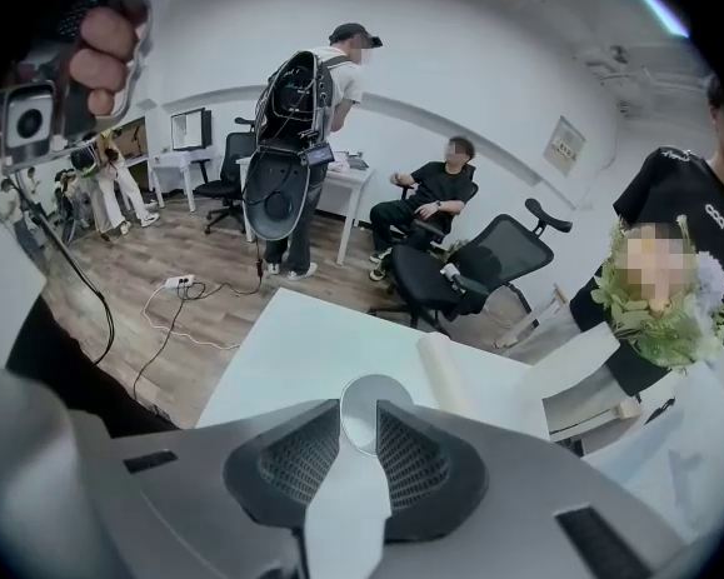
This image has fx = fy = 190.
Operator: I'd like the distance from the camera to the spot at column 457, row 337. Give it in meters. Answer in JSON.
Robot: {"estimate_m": 1.51}
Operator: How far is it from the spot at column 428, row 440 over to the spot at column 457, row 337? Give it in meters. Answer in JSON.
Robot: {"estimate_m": 1.69}
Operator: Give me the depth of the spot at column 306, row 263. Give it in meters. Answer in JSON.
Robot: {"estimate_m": 1.42}
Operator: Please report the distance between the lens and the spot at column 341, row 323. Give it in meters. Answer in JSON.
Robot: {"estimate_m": 0.31}
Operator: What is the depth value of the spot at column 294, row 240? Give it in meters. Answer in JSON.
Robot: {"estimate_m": 1.27}
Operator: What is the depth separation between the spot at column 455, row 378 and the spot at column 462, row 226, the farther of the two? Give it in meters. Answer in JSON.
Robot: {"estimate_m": 1.88}
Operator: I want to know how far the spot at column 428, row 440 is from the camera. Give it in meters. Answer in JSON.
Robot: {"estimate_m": 0.06}
